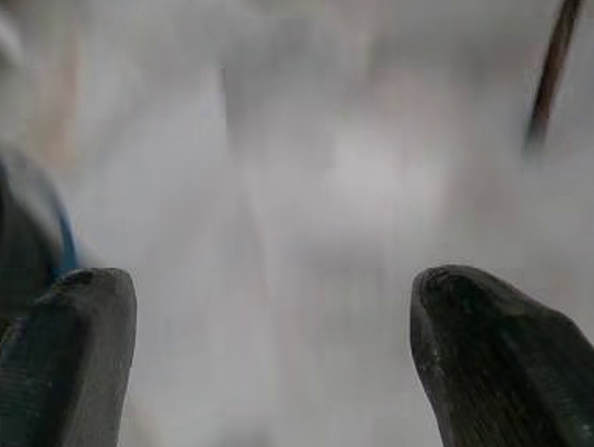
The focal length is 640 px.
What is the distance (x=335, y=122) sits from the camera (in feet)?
2.848

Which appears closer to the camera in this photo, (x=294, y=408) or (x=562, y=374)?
(x=562, y=374)

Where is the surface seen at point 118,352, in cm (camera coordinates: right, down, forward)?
(-2.5, 1.8, 8.7)

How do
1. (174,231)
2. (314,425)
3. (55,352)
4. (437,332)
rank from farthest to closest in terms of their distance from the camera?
(174,231) > (314,425) > (437,332) > (55,352)

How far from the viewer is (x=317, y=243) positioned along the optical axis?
0.808 m

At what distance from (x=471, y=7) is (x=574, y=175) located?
26.5cm

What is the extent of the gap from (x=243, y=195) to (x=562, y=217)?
401 mm

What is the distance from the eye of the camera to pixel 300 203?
2.738ft

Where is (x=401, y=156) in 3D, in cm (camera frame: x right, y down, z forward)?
(13.2, -8.6, 82.9)

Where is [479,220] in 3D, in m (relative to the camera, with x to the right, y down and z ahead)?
(0.220, -0.004, 0.794)

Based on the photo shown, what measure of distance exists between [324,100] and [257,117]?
98 mm

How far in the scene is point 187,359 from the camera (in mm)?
790

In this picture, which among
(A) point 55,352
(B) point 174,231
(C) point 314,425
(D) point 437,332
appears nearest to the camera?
(A) point 55,352

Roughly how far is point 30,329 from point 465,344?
54 millimetres

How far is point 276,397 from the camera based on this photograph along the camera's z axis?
0.741 metres

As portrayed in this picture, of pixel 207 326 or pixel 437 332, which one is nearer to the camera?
pixel 437 332

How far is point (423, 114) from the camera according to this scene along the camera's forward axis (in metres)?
0.844

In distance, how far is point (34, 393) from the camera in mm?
59

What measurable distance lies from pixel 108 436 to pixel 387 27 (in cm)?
88.7

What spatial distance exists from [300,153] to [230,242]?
0.154 m

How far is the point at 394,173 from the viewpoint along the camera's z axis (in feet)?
2.702

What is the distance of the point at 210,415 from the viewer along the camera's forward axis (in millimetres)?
753

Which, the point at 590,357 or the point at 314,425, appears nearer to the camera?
the point at 590,357
